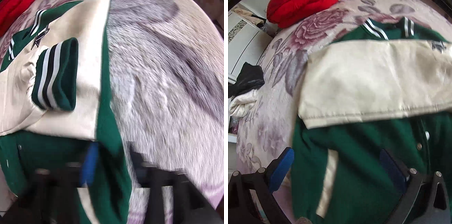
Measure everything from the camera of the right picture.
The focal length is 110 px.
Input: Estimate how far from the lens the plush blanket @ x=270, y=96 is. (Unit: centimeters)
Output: About 37.5 cm.
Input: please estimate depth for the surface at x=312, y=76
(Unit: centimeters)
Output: I'd say 24.2 cm.
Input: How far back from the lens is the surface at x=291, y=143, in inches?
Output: It's 10.1 in away.
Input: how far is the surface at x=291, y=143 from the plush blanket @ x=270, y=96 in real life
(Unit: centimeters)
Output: Estimated: 25.4 cm.
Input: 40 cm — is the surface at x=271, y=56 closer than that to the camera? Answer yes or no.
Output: no
